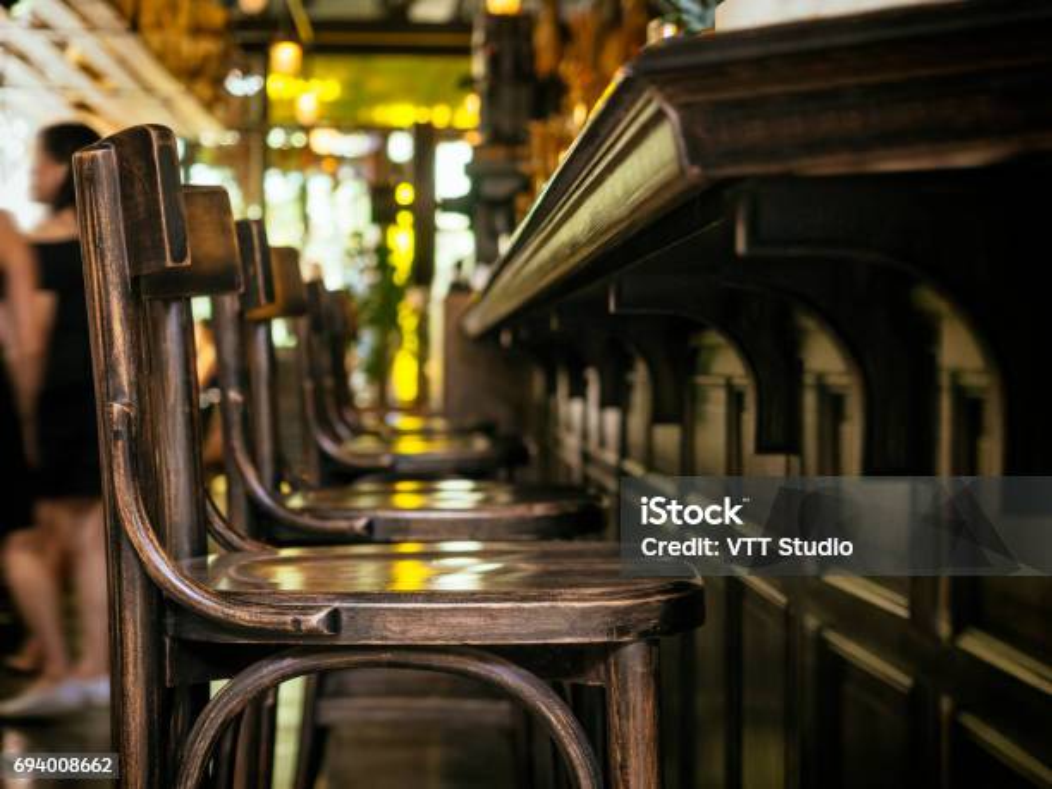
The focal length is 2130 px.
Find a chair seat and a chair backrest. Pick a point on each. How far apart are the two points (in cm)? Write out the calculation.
Chair seat: pixel (451, 593), depth ~ 162.2 cm
Chair backrest: pixel (157, 379), depth ~ 178.3 cm
Difference across the image ~ 30.0 cm
Depth difference = 178.3 - 162.2 = 16.1 cm
Total distance = sqrt(difference across the image**2 + depth difference**2) = sqrt(30.0**2 + 16.1**2) = 34.0 cm
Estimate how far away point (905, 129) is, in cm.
135.9
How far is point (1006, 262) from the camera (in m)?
1.467
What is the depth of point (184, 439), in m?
1.810
